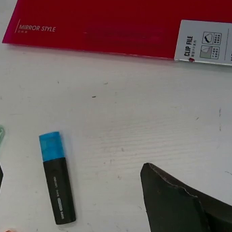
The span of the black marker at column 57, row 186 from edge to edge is 0.026 m.
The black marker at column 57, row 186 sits 0.298 m from the camera.
